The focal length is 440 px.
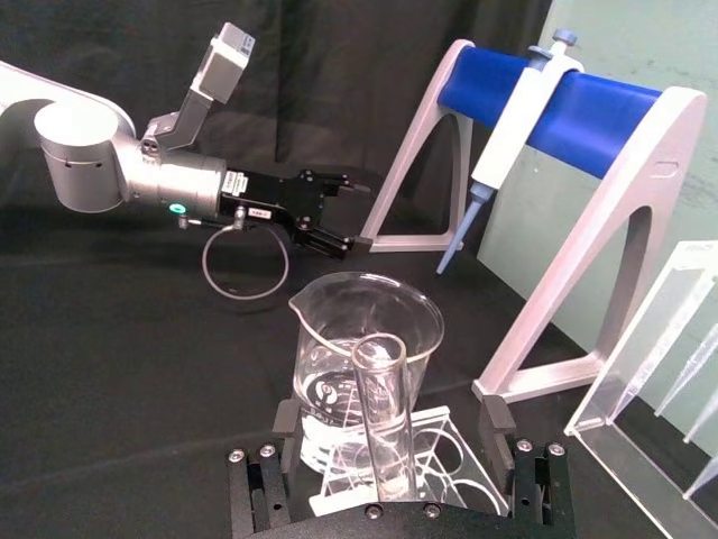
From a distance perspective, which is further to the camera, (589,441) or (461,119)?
(461,119)

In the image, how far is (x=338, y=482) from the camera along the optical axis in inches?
11.60

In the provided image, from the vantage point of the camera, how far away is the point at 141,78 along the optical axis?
0.698 m

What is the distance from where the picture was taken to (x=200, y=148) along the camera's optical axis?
798mm

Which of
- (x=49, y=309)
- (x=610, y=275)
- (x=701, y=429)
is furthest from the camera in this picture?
(x=610, y=275)

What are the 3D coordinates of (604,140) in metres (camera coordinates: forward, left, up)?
(0.334, -0.188, 0.099)

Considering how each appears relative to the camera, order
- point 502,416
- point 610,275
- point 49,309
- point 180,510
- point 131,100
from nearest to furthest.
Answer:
point 502,416 < point 180,510 < point 49,309 < point 131,100 < point 610,275

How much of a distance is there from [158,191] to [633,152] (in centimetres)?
37.6

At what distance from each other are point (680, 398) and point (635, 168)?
54.8 cm

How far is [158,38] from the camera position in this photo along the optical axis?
67.6 centimetres

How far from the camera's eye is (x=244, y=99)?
0.771m

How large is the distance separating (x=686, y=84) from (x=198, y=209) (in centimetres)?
69.6

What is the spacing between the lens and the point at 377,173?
911mm

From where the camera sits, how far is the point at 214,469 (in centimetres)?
29.6

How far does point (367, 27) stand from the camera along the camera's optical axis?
30.62 inches

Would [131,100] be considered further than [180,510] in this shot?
Yes

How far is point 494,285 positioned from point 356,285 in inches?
12.98

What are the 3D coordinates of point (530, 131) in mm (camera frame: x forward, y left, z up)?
(383, -150, 121)

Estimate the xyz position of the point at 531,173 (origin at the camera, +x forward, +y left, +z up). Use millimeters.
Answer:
(895, -352, 197)

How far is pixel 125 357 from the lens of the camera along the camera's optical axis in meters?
0.365

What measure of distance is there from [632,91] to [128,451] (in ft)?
1.446

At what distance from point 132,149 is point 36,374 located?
195 mm

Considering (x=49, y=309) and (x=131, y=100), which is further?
(x=131, y=100)
